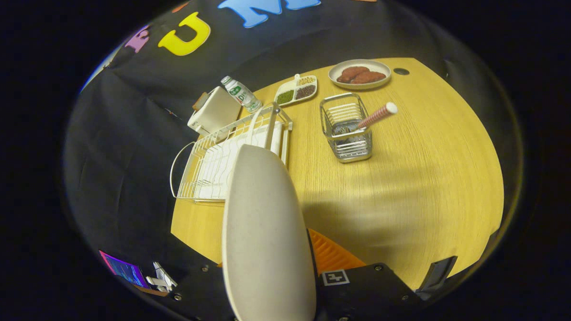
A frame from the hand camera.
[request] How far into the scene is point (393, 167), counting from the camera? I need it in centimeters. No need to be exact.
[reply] 23 centimeters
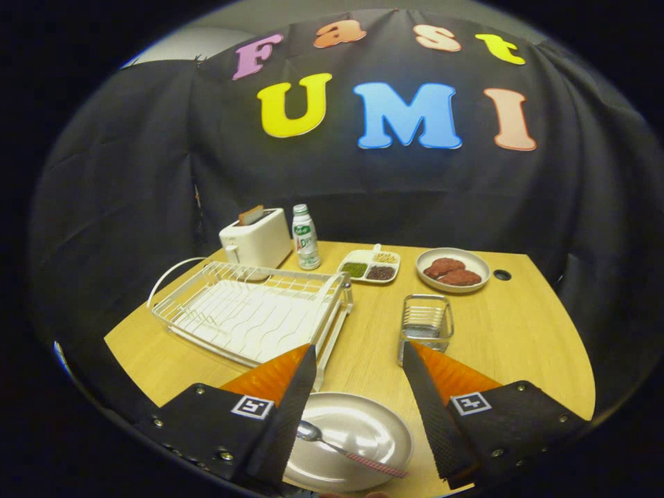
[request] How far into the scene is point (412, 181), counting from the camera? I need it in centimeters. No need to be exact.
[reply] 69 centimeters
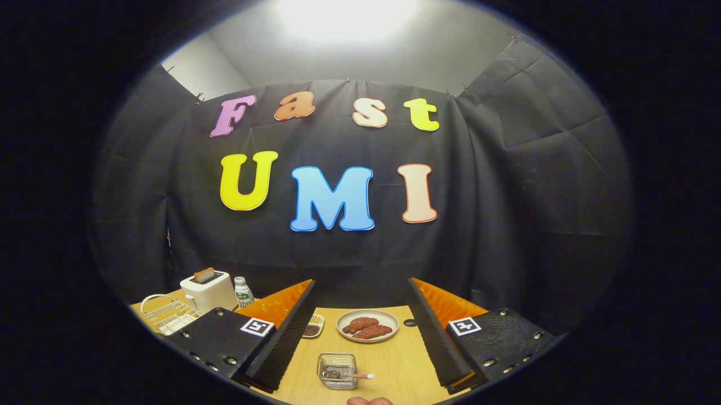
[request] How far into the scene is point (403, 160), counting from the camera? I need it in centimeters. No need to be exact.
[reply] 79 centimeters
